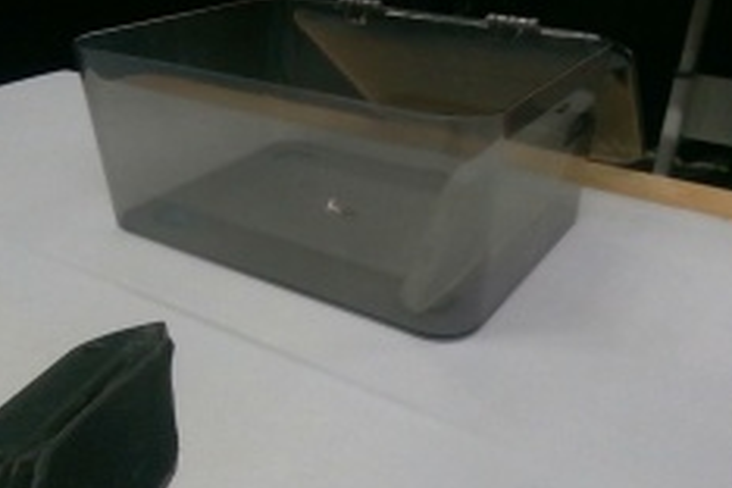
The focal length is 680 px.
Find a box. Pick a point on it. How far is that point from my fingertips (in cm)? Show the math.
Where the fingertips would meet: at (443, 364), depth ≈ 11.2 cm
Box: at (342, 139), depth ≈ 26.7 cm
Forward = object depth − fingertip depth = 26.7 − 11.2 = 15.5 cm
Right of the fingertips ≈ -2.7 cm
Down from the fingertips ≈ -7.9 cm
Total distance = √(forward² + right² + down²) = √(15.5² + (-2.7)² + (-7.9)²) = 17.6 cm
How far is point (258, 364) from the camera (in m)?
0.282
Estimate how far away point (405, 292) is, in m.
0.288
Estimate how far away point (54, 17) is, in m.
0.872
